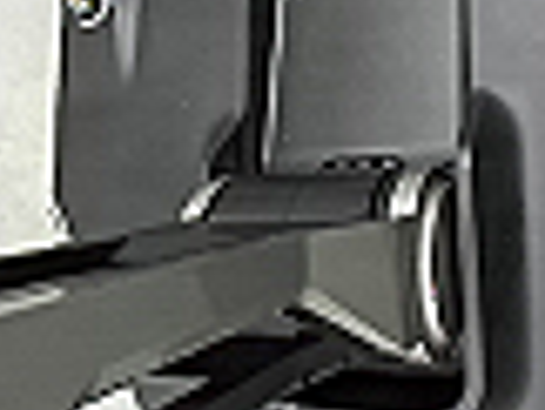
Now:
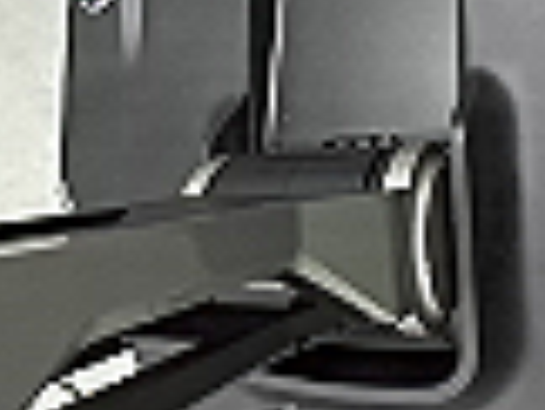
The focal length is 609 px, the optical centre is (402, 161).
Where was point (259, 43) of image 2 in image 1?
[258, 63]
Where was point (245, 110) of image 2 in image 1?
[245, 130]
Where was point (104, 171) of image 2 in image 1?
[99, 193]
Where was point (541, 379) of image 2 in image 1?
out of view
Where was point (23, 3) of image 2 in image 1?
[15, 15]
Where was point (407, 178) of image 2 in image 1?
[413, 203]
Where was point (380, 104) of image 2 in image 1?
[382, 123]
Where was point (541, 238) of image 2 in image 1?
out of view
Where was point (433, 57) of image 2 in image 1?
[436, 77]
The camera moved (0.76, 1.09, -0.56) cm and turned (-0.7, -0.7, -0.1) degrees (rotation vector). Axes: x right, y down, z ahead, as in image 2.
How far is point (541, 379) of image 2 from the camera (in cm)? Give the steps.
In image 1: out of view, so can't triangulate
Depth ~ 37.9 cm
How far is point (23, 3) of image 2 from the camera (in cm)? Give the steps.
In image 1: (15, 15)
Lens distortion: small
Without the rotation = (15, 15) rotated by (0.7, 0.7, 0.1) degrees = (24, 8)
Disparity in y = 8 - 3 = 5 px, too small to triangulate
Depth ~ 101.5 cm
